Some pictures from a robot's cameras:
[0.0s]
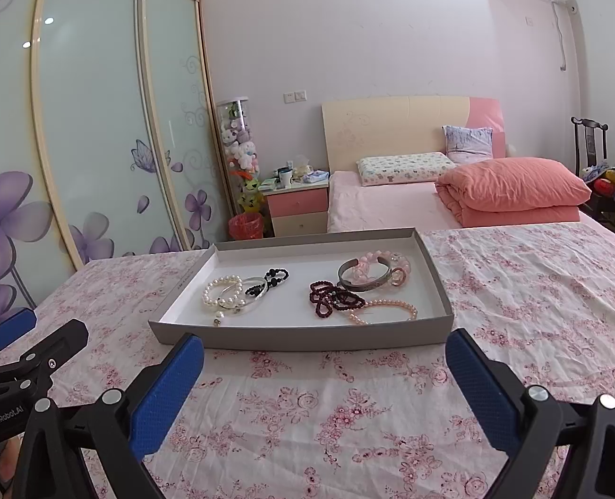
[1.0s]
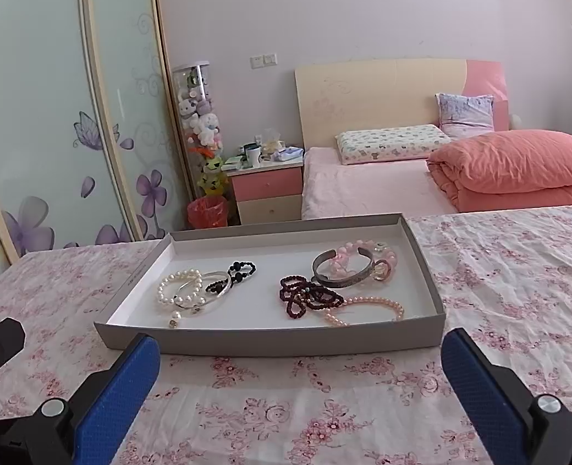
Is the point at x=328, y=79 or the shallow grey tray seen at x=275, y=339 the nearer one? The shallow grey tray seen at x=275, y=339
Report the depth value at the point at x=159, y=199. 2.00 m
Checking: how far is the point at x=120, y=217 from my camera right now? 1.61 m
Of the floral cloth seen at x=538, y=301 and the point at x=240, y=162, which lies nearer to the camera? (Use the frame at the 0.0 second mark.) The floral cloth seen at x=538, y=301
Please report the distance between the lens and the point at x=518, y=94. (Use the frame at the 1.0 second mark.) 1.96 m
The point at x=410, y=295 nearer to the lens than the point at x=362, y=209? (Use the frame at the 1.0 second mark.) Yes
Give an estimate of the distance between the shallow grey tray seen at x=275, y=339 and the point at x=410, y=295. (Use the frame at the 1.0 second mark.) 0.15 m
